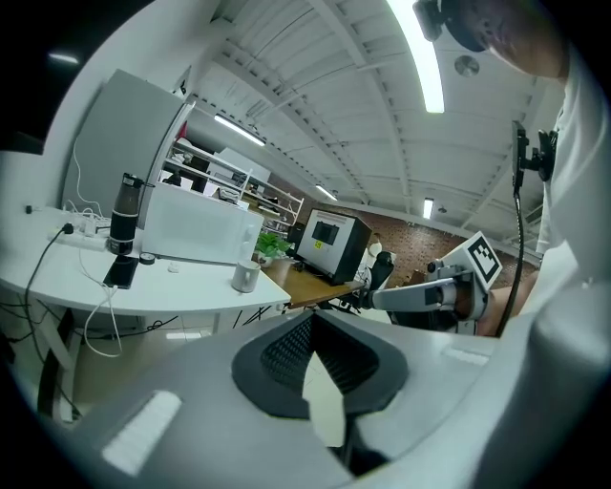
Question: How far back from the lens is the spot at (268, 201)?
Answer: 3.647 meters

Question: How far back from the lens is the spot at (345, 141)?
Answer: 2.453 meters

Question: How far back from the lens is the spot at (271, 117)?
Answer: 2.292 meters

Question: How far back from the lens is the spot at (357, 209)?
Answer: 4.979 meters

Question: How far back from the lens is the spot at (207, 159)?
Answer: 2.710 meters

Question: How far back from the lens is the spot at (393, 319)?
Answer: 0.175 meters

